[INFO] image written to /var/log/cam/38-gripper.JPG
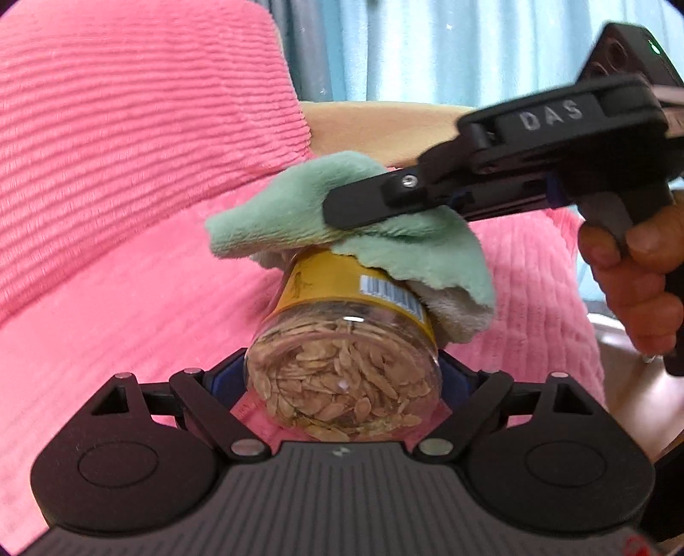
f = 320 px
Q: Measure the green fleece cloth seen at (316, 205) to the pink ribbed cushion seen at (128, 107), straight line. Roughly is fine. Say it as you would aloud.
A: Fifteen inches
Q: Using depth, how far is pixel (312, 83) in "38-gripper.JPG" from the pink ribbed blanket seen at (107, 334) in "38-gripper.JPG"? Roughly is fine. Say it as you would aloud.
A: Twenty-eight inches
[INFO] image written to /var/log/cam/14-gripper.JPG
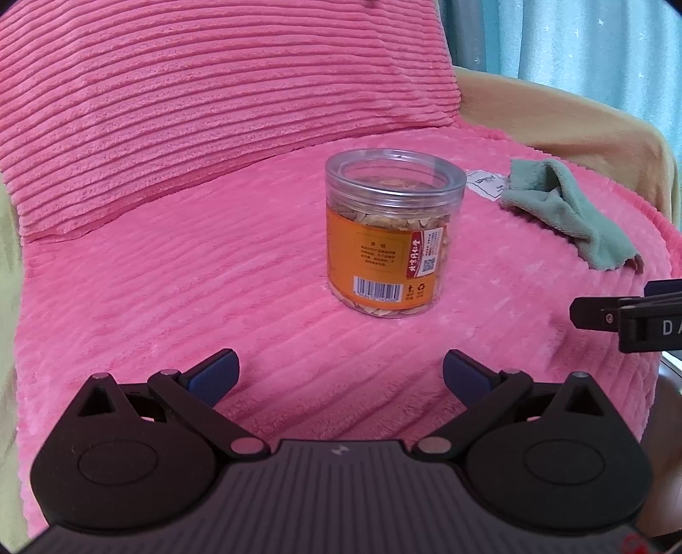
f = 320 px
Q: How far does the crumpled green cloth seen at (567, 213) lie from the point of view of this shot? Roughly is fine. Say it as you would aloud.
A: Ten inches
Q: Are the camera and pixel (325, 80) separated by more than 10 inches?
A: Yes
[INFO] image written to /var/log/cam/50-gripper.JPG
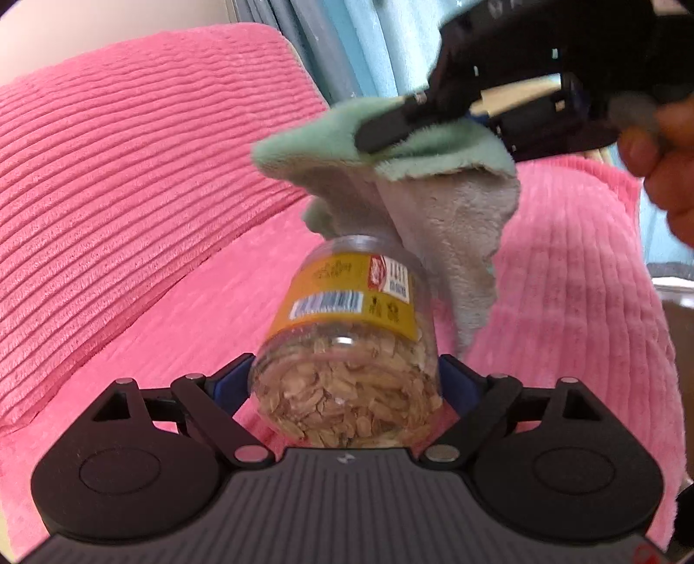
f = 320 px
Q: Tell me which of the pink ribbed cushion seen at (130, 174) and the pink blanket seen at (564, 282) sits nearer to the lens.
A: The pink blanket
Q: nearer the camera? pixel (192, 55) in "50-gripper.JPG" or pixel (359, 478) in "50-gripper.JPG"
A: Pixel (359, 478) in "50-gripper.JPG"
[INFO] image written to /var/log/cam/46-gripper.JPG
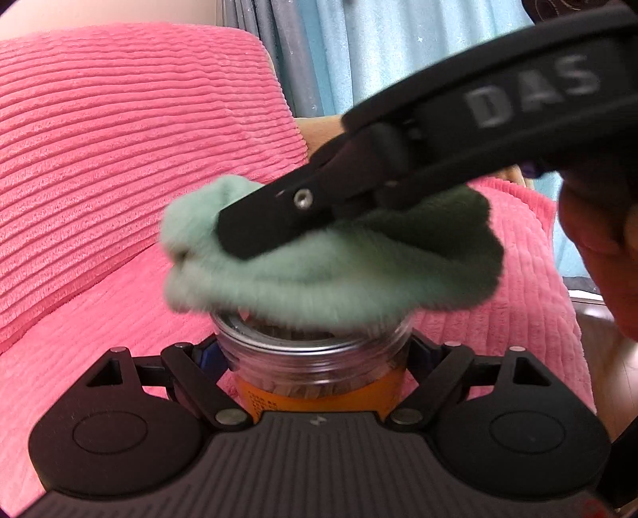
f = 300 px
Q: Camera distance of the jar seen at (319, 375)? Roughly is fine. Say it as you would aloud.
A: Four inches
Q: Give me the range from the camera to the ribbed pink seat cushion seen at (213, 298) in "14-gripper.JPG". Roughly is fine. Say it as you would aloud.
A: Eight inches
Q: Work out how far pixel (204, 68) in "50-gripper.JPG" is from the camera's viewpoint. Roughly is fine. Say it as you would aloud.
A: Seventeen inches
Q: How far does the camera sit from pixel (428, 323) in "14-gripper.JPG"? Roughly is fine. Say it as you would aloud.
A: Eight inches
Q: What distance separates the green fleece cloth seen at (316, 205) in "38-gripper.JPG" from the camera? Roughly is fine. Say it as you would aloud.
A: Five inches
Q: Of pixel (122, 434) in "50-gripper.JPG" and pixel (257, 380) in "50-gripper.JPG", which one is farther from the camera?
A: Pixel (257, 380) in "50-gripper.JPG"
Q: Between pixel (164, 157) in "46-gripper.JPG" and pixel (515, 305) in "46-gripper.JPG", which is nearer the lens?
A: Pixel (515, 305) in "46-gripper.JPG"
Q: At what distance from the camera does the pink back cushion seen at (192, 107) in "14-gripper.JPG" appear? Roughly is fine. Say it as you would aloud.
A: Thirteen inches
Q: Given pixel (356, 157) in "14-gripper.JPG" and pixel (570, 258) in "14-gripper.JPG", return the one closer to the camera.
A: Pixel (356, 157) in "14-gripper.JPG"
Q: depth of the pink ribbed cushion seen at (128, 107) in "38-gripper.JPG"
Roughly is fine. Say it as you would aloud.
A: Twelve inches
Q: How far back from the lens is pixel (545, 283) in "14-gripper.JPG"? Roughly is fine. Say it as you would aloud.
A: Nine inches
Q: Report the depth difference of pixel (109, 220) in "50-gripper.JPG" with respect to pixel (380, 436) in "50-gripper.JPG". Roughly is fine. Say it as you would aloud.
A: Nine inches
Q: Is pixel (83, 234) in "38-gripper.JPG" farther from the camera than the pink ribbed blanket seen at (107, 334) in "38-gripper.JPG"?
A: Yes
